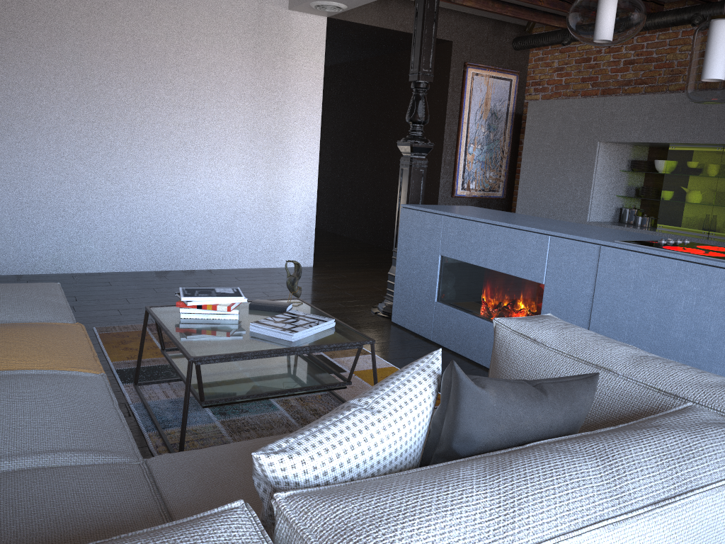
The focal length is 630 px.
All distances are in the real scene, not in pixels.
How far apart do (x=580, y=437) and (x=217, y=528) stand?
72 centimetres

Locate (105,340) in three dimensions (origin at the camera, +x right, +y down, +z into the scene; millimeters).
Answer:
(-1468, 366, 3581)

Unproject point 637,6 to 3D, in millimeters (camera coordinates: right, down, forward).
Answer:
(1258, -1232, 2872)

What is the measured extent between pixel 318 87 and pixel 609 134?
2.72m

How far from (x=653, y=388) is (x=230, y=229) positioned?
4.83 metres

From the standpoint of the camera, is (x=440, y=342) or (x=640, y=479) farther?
(x=440, y=342)

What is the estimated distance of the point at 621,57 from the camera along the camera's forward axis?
6.21 meters

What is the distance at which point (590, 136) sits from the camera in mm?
5704

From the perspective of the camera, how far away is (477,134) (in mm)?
7064

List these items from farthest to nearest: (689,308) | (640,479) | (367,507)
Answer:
(689,308), (640,479), (367,507)

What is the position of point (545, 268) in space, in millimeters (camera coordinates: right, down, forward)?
(920, -40, 3155)

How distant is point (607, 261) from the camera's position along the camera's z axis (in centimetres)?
283

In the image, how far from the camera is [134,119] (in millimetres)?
5313

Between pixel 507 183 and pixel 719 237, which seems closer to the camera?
pixel 719 237

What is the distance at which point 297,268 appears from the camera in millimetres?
3031

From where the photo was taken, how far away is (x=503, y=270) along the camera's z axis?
342cm

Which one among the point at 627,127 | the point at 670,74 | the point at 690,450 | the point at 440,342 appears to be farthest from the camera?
the point at 670,74

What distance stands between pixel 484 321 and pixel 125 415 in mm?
1956

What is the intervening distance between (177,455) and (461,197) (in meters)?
6.00

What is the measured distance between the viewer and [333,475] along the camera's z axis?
1.00 metres

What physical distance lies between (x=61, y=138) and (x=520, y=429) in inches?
194

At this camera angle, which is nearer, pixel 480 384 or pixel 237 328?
pixel 480 384

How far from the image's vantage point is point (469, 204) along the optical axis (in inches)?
286
